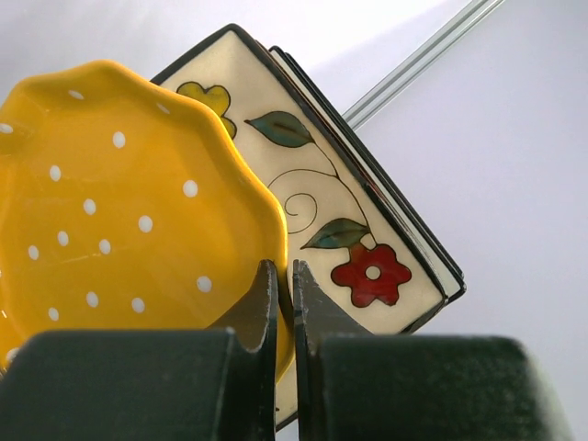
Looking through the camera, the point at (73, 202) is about 17.8 centimetres away.
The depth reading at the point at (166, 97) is 15.7 centimetres.
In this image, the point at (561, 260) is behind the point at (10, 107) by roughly 39.6 centimetres.
